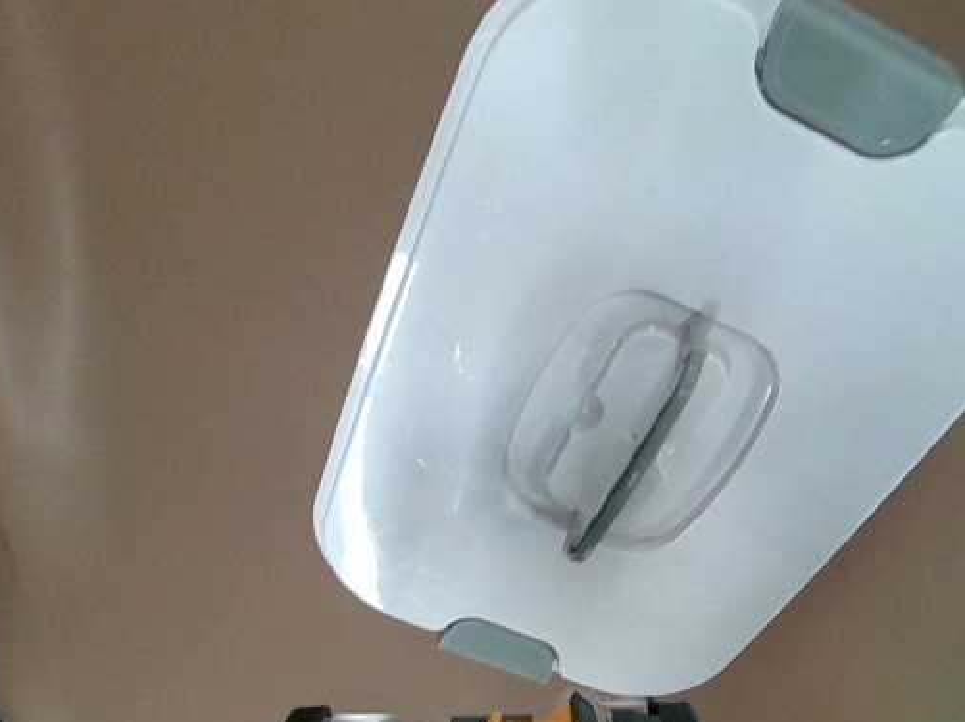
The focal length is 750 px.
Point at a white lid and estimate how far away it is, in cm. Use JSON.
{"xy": [644, 265], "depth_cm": 27.9}
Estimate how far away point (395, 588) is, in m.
0.385
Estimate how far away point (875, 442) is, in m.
0.315
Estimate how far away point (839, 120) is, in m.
0.241
